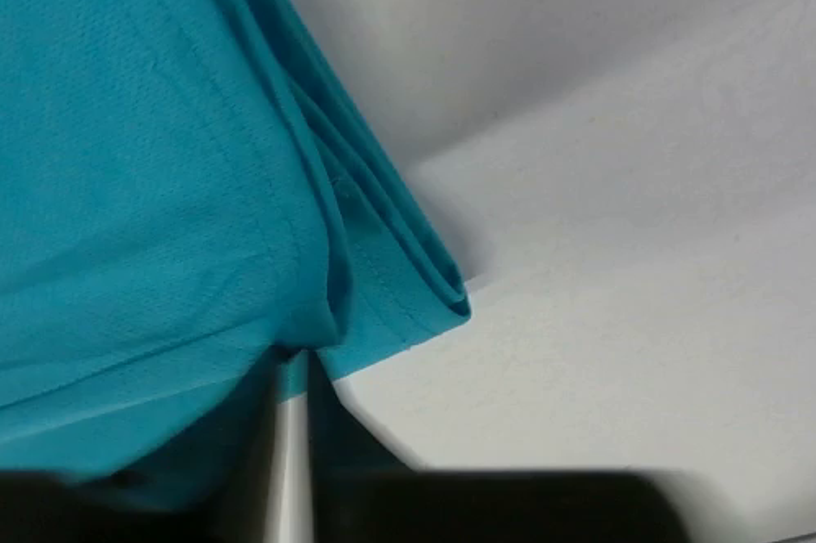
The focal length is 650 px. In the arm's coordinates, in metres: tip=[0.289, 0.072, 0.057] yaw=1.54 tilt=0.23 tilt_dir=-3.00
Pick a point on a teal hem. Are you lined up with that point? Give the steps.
Teal hem: at (23, 139)
Where the gripper would land: (301, 267)
Gap right in the picture ≈ -0.073 m
Gap up in the picture ≈ 0.034 m
Picture right, in the arm's axes = (cos(yaw), sin(yaw)) = (cos(1.54), sin(1.54)) = (0.031, 1.000)
Picture up, in the arm's axes = (-sin(yaw), cos(yaw)) = (-1.000, 0.031)
Move = gap right × picture right + gap up × picture up = -0.073 × (0.031, 1.000) + 0.034 × (-1.000, 0.031) = (-0.036, -0.072) m
New position = tip + move = (0.289, 0.072) + (-0.036, -0.072) = (0.253, 0.000) m
Distance to move = √((-0.036)² + (-0.072)²) = 0.080 m
Lined up (within 0.02 m)? 0.080 ≥ 0.02, so no
